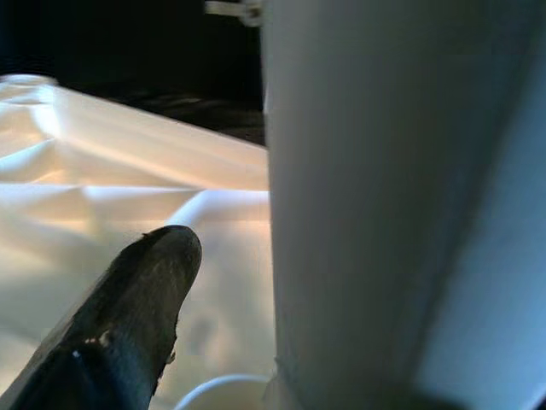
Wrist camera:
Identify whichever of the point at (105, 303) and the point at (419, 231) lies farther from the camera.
the point at (105, 303)
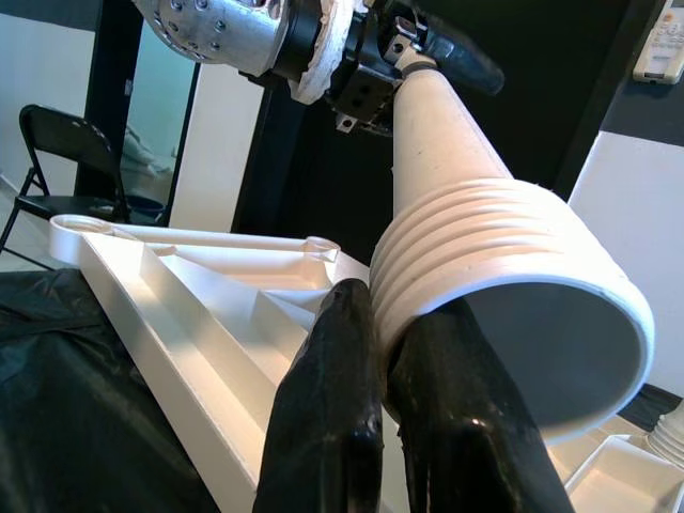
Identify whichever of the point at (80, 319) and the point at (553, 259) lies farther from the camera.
the point at (80, 319)
